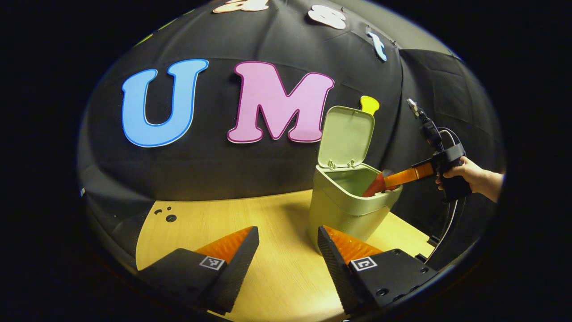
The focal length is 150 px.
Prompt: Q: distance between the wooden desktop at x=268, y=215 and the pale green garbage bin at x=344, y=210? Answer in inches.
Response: 13.2

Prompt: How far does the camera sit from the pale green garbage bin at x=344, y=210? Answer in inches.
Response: 10.1

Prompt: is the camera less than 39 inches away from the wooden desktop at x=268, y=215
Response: Yes.

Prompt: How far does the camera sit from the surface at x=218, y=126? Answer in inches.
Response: 15.0

